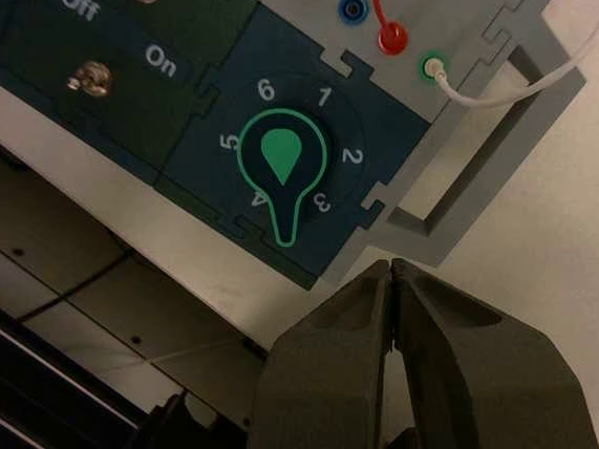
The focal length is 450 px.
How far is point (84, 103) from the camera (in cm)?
22.5
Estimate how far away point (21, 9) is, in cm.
21.6
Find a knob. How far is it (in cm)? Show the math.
Location: (282, 155)
Endpoints: (255, 189), (328, 152)
Size in the image = √((328 − 255)² + (189 − 152)²) = 82 px
Actual size ≈ 3.8 cm
Depth = focal length × actual size ÷ size in the image = 450 × 3.8 ÷ 82 = 20.9 cm
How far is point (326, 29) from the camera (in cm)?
20.8
